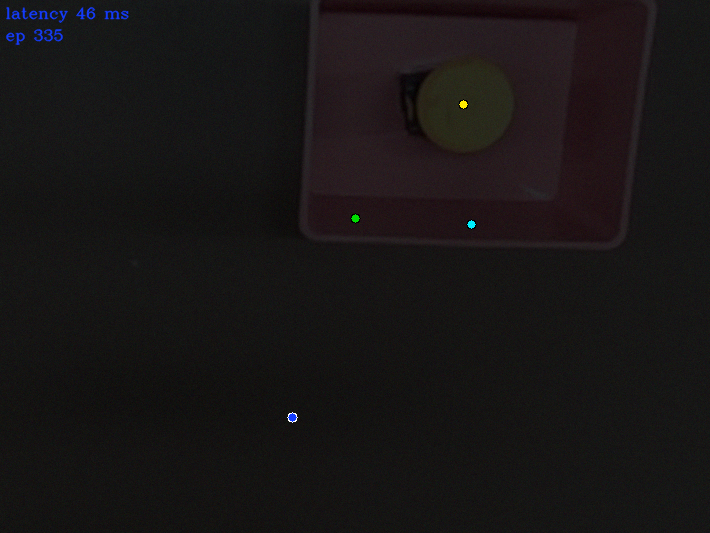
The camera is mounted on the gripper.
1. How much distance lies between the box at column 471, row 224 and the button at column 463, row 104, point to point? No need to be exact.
Approximately 8cm
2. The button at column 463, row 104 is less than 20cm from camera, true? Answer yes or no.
No
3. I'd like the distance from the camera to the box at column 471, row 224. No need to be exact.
Approximately 51cm
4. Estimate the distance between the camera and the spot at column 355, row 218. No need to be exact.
Approximately 50cm
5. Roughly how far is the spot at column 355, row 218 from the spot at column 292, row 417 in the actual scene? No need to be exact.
Approximately 12cm
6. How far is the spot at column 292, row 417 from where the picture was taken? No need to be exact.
Approximately 56cm
